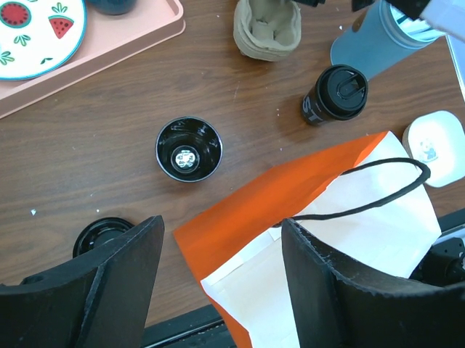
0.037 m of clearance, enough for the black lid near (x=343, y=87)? No
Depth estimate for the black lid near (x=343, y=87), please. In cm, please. 43.5 cm
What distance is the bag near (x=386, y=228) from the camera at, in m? 0.252 m
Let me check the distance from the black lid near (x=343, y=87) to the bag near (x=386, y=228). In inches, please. 10.3 in
